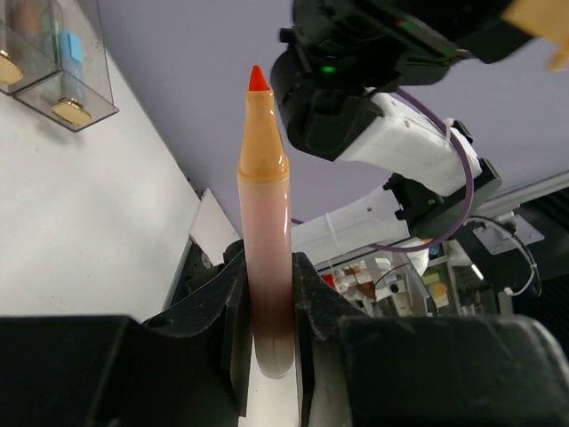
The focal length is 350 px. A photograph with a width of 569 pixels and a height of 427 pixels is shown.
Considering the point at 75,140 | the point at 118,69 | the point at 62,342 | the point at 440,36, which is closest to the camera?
the point at 62,342

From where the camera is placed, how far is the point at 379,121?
11.00 inches

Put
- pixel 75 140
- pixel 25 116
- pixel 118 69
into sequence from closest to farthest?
pixel 25 116 < pixel 75 140 < pixel 118 69

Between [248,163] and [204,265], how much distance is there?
549 millimetres

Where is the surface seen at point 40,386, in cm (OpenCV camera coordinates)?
(-2.2, 1.5, 3.1)

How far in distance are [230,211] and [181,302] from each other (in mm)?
739

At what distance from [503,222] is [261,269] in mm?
863

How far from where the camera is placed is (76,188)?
395 mm

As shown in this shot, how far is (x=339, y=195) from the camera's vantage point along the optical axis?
81.1 cm

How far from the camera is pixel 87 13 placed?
0.478 m

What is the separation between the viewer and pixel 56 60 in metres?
0.349

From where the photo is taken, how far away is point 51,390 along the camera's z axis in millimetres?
30

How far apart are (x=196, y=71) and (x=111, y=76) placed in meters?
0.154

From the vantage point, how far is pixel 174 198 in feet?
2.034

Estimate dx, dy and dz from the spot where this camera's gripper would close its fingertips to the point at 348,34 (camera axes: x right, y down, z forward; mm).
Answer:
(41, -123, 51)

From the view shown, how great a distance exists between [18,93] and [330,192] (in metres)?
0.594

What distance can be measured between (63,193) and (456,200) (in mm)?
432

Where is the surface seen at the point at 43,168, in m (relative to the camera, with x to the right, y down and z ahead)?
(-0.255, -0.052, 0.359)

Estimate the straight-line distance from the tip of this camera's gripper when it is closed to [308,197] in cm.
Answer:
66.9

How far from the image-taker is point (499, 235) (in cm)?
82.1

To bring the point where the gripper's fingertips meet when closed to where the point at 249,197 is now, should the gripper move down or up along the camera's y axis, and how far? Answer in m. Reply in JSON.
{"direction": "up", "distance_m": 0.022}

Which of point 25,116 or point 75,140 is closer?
point 25,116

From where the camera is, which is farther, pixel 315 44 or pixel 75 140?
pixel 75 140

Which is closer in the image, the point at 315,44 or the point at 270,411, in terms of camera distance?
the point at 315,44

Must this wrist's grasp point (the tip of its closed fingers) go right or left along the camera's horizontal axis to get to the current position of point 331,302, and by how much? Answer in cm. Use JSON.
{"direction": "right", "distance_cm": 1.7}

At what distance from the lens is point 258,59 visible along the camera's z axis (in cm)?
64.6

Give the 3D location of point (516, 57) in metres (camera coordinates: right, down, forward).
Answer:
(0.423, -0.297, 0.634)
